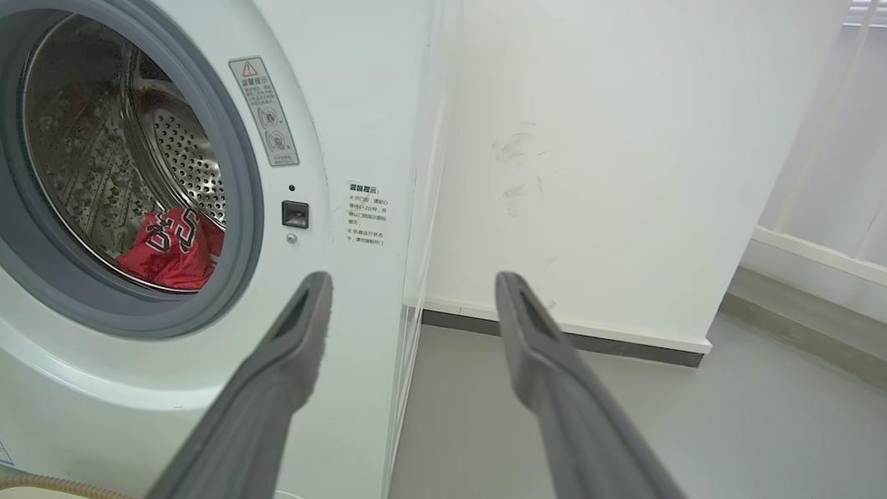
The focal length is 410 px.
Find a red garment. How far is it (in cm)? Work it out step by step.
Position in the image: (171, 257)
Opposite edges: (154, 283), (198, 211)
Size in the image = sqrt((198 - 154)^2 + (283 - 211)^2) = 84 px
Real size ≈ 10.8 cm
Depth = focal length * real size / size in the image = 410 * 10.8 / 84 = 52.7 cm
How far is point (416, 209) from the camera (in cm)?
33.3
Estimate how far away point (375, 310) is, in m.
0.356
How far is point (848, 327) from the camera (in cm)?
111.7
